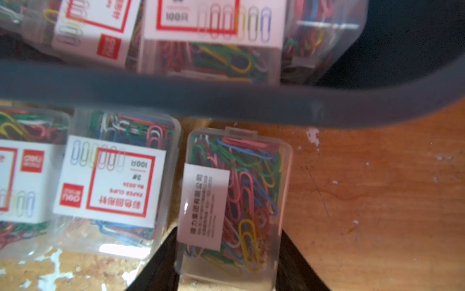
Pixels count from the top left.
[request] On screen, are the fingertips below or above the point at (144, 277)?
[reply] Above.
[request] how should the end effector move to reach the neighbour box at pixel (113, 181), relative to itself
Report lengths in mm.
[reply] 57 mm left, 36 mm up and 1 mm forward.
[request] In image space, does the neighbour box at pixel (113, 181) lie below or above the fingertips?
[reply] Above.
